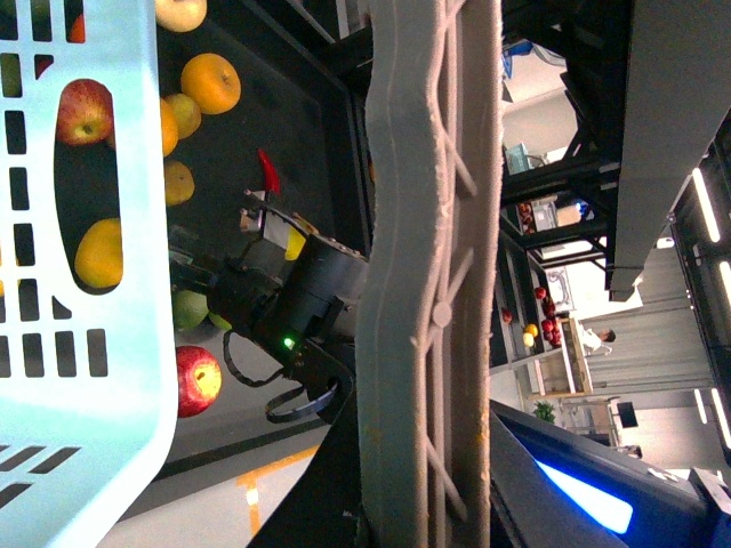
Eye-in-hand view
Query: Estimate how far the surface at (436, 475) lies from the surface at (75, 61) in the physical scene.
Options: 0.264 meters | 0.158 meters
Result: 0.264 meters
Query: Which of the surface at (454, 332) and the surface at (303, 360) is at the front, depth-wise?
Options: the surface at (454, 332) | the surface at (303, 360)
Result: the surface at (454, 332)
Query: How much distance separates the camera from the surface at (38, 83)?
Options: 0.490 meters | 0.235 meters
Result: 0.235 meters
